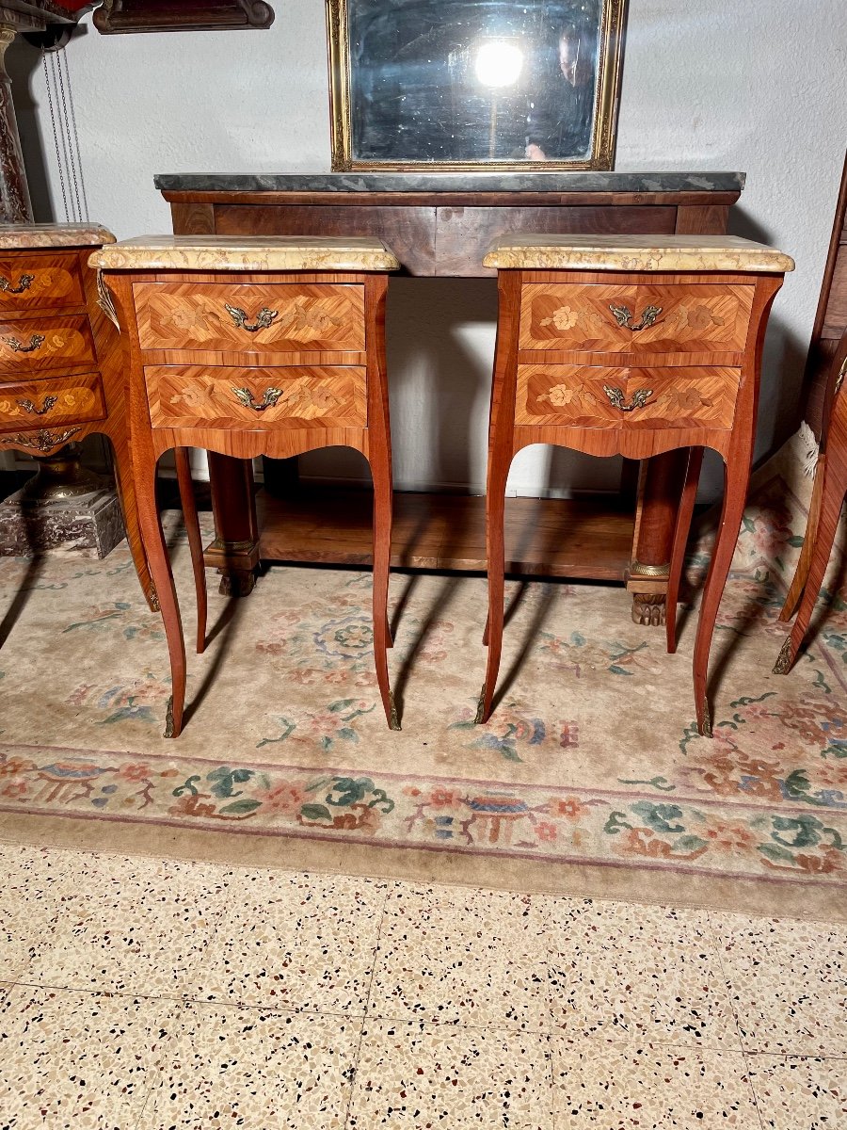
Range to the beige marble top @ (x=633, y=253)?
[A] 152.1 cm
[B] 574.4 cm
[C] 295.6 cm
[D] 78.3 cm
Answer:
[A]
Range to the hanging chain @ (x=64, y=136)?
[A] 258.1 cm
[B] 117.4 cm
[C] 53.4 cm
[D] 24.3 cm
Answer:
[A]
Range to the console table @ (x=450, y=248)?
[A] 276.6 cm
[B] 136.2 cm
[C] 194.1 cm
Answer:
[C]
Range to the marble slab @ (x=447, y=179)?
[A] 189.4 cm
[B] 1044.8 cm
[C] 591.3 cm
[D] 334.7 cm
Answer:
[A]
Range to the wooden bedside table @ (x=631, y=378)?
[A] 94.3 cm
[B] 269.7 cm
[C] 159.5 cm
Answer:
[C]
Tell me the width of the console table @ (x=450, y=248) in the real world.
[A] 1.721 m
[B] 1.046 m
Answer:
[B]
